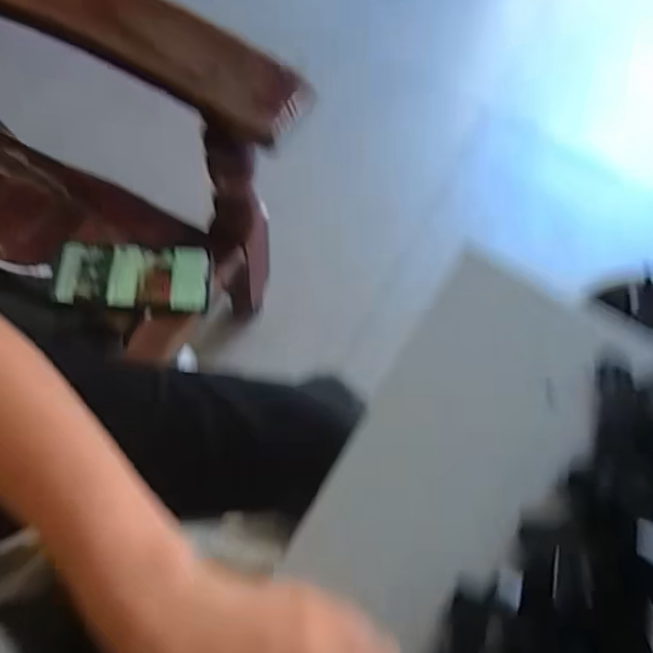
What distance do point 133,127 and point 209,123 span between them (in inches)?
24.90

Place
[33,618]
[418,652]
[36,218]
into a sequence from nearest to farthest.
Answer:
[418,652], [33,618], [36,218]

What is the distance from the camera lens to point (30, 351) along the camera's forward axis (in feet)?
1.026

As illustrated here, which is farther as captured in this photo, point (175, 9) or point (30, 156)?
point (30, 156)

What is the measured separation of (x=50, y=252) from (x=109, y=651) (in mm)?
545

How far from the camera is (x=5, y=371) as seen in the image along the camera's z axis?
11.71 inches

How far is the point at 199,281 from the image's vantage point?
0.618 meters

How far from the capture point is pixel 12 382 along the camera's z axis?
297mm

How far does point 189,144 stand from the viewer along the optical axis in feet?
3.468

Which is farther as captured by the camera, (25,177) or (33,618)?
(25,177)

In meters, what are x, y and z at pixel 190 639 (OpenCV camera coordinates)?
(-0.057, 0.132, 0.233)

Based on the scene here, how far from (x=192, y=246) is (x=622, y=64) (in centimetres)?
212.7

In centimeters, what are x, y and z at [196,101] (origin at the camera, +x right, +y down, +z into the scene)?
(-11.2, -19.5, 47.6)

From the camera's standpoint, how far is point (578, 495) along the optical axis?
31.8 centimetres

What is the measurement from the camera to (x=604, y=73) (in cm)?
208.5

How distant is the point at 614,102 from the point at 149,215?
2.053 m

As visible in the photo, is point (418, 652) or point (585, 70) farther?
point (585, 70)

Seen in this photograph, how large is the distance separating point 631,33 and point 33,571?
2.530 metres

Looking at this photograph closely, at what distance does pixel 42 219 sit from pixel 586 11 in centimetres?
217.6

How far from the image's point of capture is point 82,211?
691 mm

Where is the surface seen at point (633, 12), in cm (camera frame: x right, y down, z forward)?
(115.4, -118.2, 207.4)

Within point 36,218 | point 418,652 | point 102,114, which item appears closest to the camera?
point 418,652

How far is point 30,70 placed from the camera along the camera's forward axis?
3.132ft
